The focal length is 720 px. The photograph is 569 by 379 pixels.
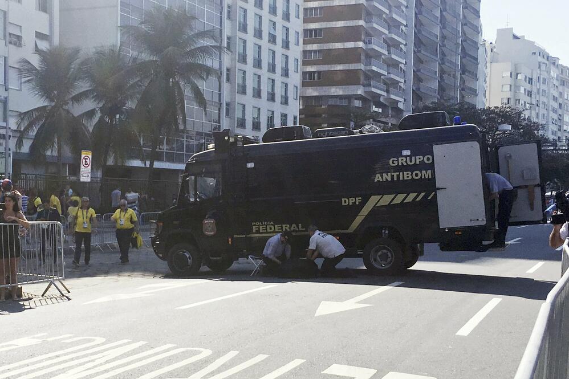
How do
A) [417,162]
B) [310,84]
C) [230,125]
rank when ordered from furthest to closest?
[310,84] > [230,125] > [417,162]

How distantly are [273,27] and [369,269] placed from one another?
55.8 meters

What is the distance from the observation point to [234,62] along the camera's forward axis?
205 feet

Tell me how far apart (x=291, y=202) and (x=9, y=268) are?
20.2 feet

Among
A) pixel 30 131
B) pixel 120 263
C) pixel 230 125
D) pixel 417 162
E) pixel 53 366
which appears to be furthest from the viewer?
pixel 230 125

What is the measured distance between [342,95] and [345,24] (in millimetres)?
7663

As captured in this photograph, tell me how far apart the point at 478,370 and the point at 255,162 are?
994 centimetres

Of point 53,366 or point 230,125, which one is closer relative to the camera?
point 53,366

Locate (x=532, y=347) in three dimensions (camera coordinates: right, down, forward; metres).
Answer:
(0.96, 0.61, 2.78)

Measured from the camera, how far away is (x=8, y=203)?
11.7 meters

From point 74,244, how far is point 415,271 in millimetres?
11161

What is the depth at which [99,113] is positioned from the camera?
5041 cm

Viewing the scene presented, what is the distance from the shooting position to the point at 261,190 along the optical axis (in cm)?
1580

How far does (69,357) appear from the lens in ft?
22.5

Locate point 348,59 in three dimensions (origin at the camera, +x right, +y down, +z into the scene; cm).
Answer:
(697, -1412, 7832)

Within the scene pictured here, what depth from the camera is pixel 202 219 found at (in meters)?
16.3

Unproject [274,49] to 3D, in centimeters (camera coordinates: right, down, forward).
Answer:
(-94, -1316, 6788)

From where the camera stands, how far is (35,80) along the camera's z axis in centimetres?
4225

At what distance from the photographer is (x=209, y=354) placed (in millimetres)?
6960

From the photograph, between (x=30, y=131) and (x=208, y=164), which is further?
(x=30, y=131)

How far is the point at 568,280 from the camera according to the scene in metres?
4.41

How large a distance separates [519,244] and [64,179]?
21584mm

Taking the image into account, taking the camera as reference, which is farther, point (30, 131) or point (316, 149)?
point (30, 131)
